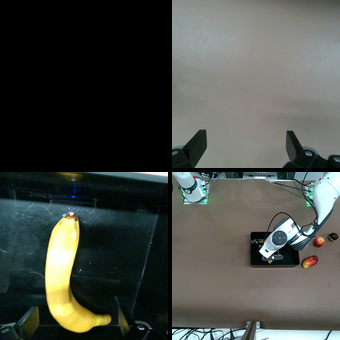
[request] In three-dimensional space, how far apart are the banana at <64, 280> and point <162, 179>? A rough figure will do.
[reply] 14 cm
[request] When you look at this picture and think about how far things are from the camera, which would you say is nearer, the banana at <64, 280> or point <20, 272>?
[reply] the banana at <64, 280>
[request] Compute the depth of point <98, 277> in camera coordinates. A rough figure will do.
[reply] 22 cm
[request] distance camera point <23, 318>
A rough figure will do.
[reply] 12 cm
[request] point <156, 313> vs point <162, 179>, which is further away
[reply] point <156, 313>
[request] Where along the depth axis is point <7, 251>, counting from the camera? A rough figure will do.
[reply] 19 cm
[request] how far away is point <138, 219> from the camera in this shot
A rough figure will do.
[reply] 19 cm
